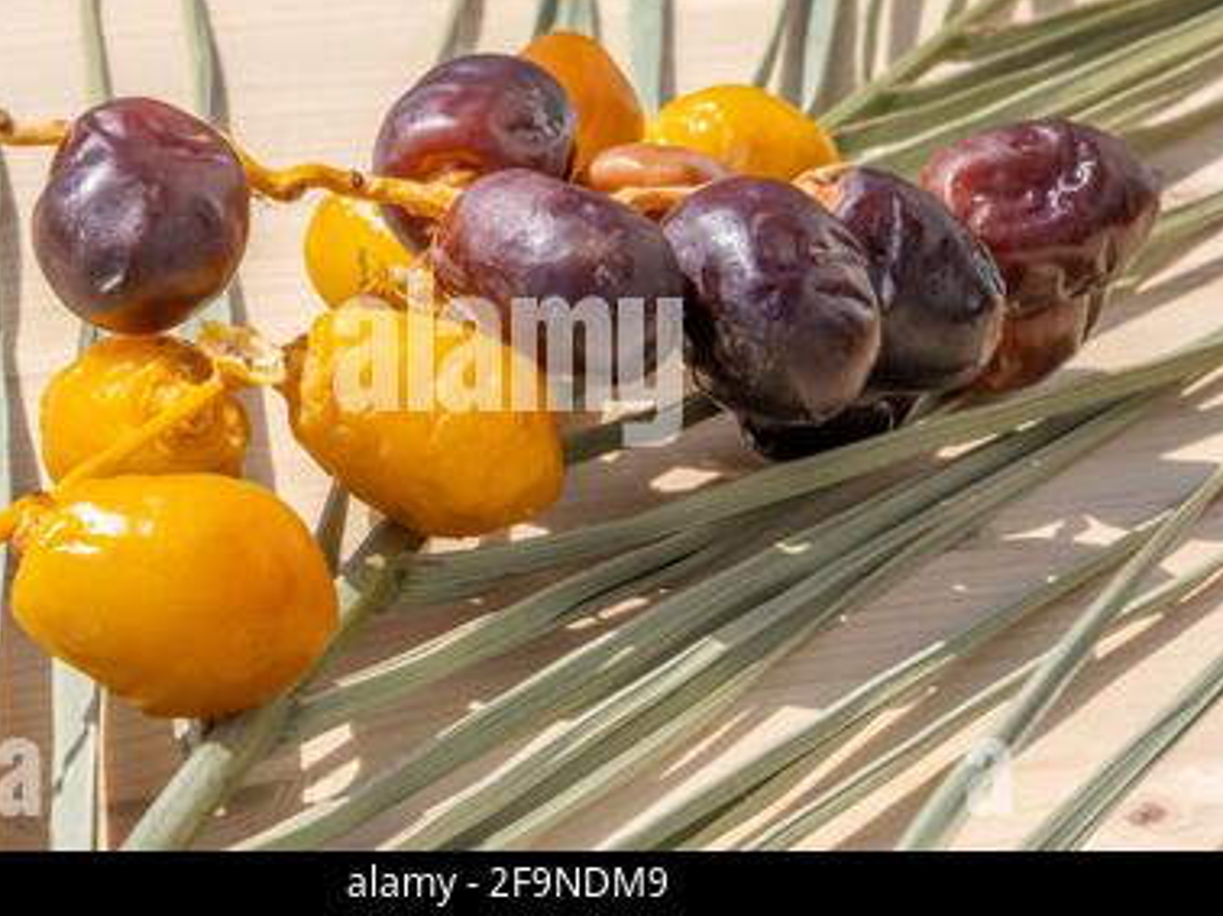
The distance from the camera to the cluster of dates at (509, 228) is 43 centimetres.
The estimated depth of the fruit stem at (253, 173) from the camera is 44 centimetres.
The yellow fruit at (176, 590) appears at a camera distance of 41 centimetres.
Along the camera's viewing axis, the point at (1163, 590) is 44 centimetres out.
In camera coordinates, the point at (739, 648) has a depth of 43 centimetres.
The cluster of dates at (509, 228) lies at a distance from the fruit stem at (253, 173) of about 3 centimetres.
